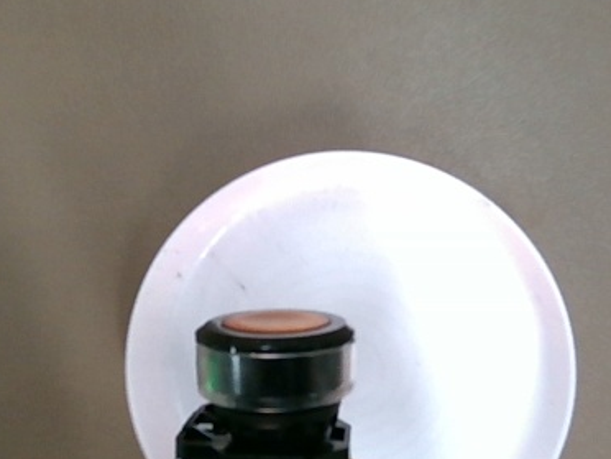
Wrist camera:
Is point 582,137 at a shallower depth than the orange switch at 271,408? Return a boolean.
false
